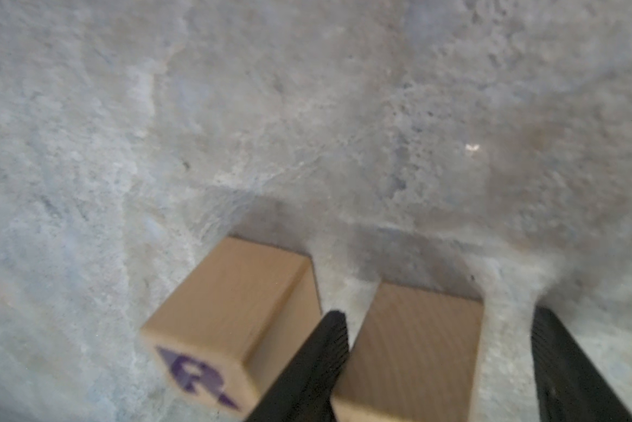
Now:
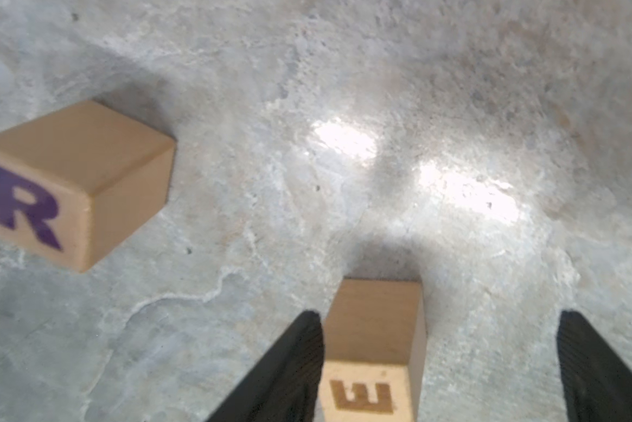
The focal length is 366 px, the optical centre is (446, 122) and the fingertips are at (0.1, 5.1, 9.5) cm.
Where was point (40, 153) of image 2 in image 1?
[195, 322]
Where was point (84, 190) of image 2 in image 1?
[237, 358]
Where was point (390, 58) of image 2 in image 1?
[525, 103]
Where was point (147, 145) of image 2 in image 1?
[285, 275]
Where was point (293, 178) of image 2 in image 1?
[439, 272]
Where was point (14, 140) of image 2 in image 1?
[171, 313]
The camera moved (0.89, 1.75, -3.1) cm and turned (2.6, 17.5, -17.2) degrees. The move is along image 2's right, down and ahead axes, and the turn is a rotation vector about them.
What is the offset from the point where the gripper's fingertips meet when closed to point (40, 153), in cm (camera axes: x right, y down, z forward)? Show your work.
Same point in image 1: (195, 322)
Lens distortion: small
Corrected for the turn = (195, 322) rotated by (-2.6, -17.5, 17.2) degrees = (-115, 286)
Disparity in x = -115 - 40 = -155 px
Pixels from centre = -115 - 446 = -561 px
Depth = (focal length · move right - pixels from centre · move ahead) / disparity = (366 · 0.89 - (-561) · (-3.1)) / (-155) = (325.74 - 1739.1) / (-155) = -1413.36 / (-155) = 9.1 cm
Right of the camera = (x - centre x) · depth / focal length = (40 - 446) · 9.1 / 366 = -10.1 cm
Down from the camera = (y - centre y) · depth / focal length = (153 - 122) · 9.1 / 366 = 0.8 cm
From the fingertips = (right, down, depth) - fingertips = (-10.1, 0.8, 9.1) - (0.1, 5.1, 9.5) = (-10.2, -4.3, -0.4) cm
Would closing now pinch that exact spot? no
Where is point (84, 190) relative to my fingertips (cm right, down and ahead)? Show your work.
Same point in image 1: (237, 358)
Lens distortion: small
Corrected for the turn = (237, 358) rotated by (-2.6, -17.5, 17.2) degrees = (-58, 345)
Disparity in y = 345 - 190 = 155 px
Pixels from centre = 345 - 122 = 223 px
Depth = (focal length · move down - pixels from centre · move ahead) / disparity = (366 · 1.75 - 223 · (-3.1)) / 155 = (640.5 - (-691.3)) / 155 = 1331.8 / 155 = 8.6 cm
Right of the camera = (x - centre x) · depth / focal length = (84 - 446) · 8.6 / 366 = -8.5 cm
Down from the camera = (y - centre y) · depth / focal length = (190 - 122) · 8.6 / 366 = 1.6 cm
From the fingertips = (right, down, depth) - fingertips = (-8.5, 1.6, 8.6) - (0.1, 5.1, 9.5) = (-8.6, -3.5, -0.9) cm
Would closing now pinch that exact spot? no
